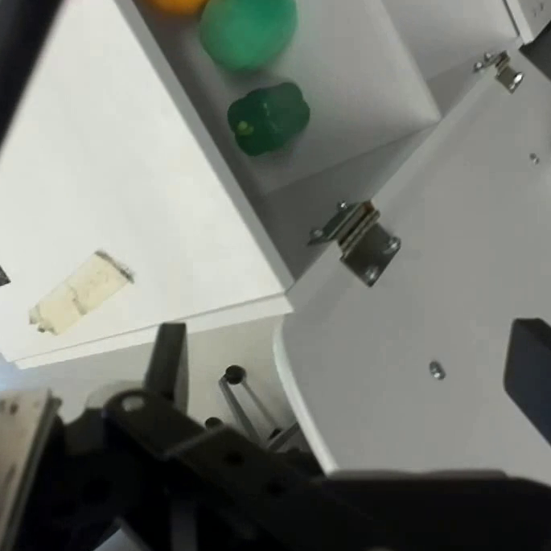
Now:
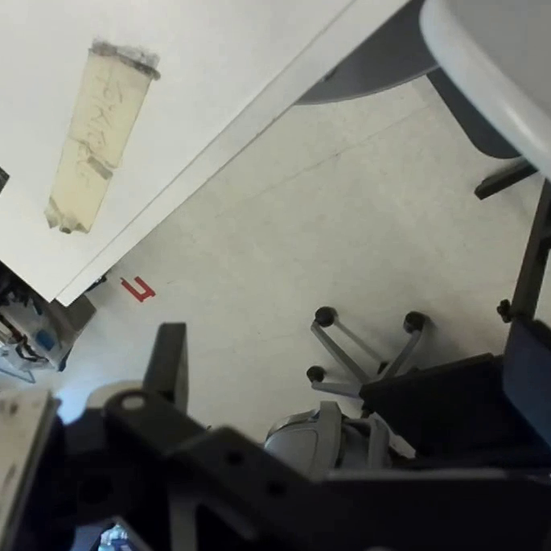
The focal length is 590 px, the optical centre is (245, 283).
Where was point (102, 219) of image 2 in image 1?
[69, 332]
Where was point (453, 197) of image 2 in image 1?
hidden
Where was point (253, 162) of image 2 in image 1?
hidden
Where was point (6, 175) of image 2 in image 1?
[8, 280]
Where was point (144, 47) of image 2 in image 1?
[129, 266]
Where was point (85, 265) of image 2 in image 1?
[45, 351]
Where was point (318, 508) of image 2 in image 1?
on the gripper
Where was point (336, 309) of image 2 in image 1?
[246, 370]
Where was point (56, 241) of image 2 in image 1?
[29, 329]
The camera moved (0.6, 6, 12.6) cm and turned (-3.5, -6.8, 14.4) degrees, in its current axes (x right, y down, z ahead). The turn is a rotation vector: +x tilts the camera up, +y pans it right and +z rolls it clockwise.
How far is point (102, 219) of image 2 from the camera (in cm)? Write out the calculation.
Same point in image 1: (69, 332)
Lens distortion: small
Corrected for the turn = (69, 332) rotated by (3.5, 6.8, -14.4) degrees = (156, 328)
Disparity in y = 328 − 219 = 109 px
Pixels from centre = 328 − 283 = 45 px
Depth = (focal length × move down − pixels from centre × move ahead) / disparity = (590 × 6 − 45 × 12.6) / 109 = (3540 − 567) / 109 = 2973 / 109 = 27.3 cm
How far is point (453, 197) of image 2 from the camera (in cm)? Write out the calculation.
Same point in image 1: hidden, so can't triangulate
Depth by eye ≈ 160.7 cm
